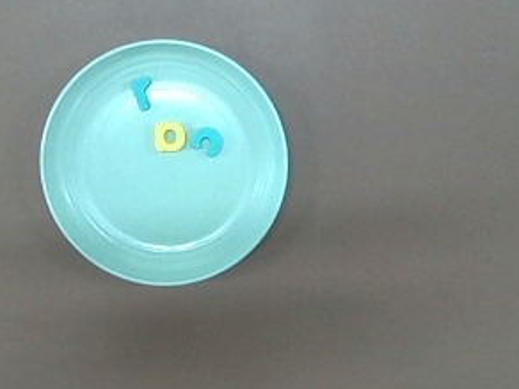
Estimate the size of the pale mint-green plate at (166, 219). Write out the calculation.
Real span ≈ 19.9 cm
Edge pixels: (77, 75), (252, 250)
Span in the image = √((252 - 77)² + (250 - 75)²) = 247 px
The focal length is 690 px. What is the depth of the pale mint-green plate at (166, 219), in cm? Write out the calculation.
Depth = focal length × real span / span in the image = 690 × 19.9 / 247 = 55.6 cm
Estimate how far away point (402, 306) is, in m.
0.584
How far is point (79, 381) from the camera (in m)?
0.599
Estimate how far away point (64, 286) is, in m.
0.590
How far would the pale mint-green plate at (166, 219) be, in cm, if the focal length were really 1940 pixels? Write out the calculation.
Depth = focal length × real span / span in the image = 1940 × 19.9 / 247 = 156.3 cm
